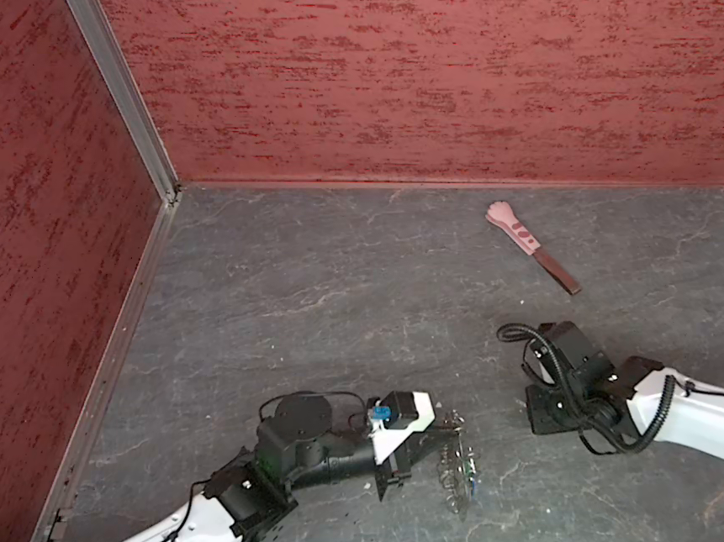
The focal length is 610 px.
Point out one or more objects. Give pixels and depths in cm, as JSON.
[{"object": "pink handled knife", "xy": [501, 213], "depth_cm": 115.3}]
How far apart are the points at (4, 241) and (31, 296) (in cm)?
9.3
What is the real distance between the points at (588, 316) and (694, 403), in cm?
48.3
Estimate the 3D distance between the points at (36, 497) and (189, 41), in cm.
73.4
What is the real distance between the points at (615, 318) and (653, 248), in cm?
19.0
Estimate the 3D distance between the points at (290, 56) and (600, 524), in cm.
87.3
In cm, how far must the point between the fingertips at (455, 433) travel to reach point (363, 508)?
21.9
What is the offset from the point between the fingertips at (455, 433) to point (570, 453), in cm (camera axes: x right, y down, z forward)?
17.5, 8.2, 16.9
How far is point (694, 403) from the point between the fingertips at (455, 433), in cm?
27.7
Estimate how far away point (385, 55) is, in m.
1.037
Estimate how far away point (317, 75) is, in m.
1.067
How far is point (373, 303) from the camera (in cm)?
106.0
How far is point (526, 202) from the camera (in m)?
1.219
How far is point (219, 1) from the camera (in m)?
0.966
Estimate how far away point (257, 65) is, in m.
1.057
